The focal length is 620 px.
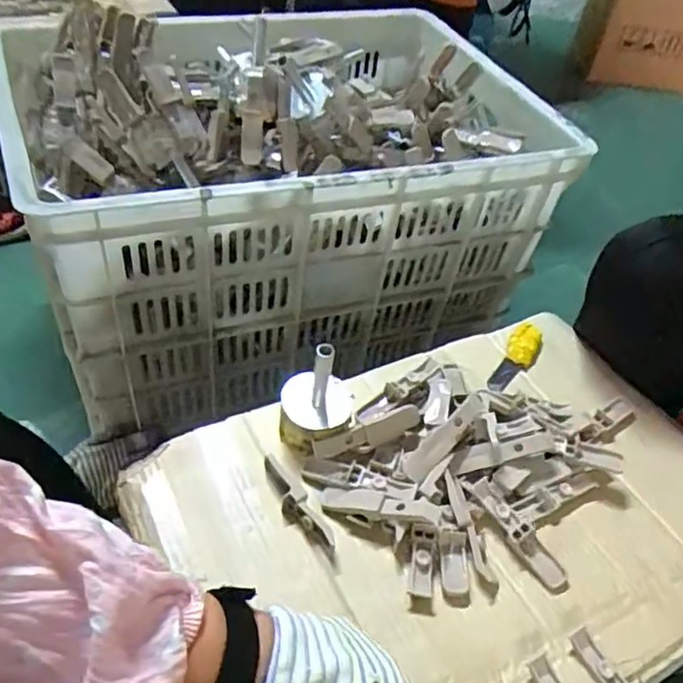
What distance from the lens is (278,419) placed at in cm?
54.9

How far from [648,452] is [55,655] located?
54.2 cm

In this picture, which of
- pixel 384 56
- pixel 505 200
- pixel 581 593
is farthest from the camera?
pixel 384 56

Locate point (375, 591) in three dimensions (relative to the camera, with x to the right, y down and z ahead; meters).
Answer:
(0.026, 0.191, 0.459)

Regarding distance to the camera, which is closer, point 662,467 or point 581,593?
point 581,593

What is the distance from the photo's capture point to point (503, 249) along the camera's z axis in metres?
0.866

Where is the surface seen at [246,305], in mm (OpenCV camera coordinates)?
(-118, -44, 771)

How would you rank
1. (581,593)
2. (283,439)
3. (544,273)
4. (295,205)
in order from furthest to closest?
1. (544,273)
2. (295,205)
3. (283,439)
4. (581,593)

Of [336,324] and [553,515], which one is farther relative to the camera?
[336,324]

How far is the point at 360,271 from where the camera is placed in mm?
798

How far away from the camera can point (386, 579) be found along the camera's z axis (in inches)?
18.36

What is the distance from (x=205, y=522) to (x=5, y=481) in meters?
0.241

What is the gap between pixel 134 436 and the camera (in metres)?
0.801

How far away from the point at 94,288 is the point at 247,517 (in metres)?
0.315

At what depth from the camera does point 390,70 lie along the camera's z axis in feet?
3.704

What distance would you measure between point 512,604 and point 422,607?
2.84 inches

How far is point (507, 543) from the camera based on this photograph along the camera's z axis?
19.54 inches

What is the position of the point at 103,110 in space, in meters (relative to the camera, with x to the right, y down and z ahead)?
(-0.248, -0.239, 0.652)

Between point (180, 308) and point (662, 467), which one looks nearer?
point (662, 467)

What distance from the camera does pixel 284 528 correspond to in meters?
0.493

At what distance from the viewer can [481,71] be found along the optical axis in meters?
0.839

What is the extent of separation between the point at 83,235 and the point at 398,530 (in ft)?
1.326

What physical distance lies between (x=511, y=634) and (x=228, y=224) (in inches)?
18.30
